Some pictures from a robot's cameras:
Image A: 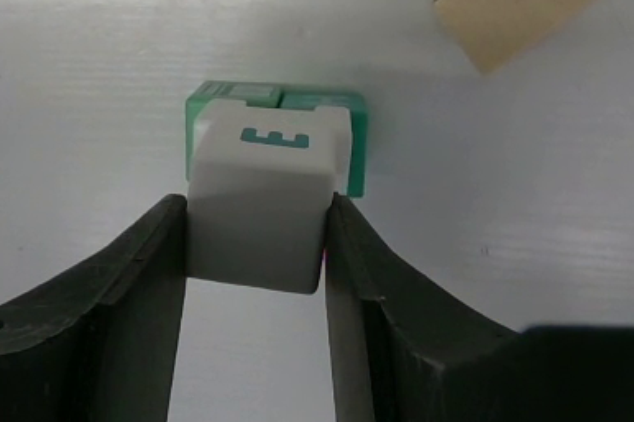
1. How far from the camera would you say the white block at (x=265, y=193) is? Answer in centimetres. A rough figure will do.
14
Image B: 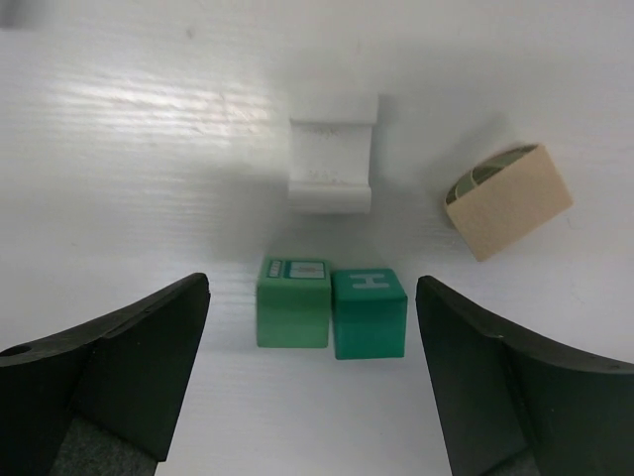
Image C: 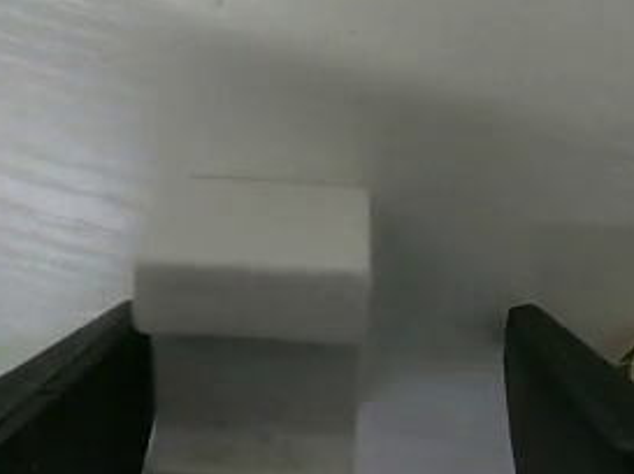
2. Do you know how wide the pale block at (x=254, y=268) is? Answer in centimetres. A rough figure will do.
3
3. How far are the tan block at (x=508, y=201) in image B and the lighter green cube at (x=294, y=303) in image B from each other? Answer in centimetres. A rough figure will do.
9
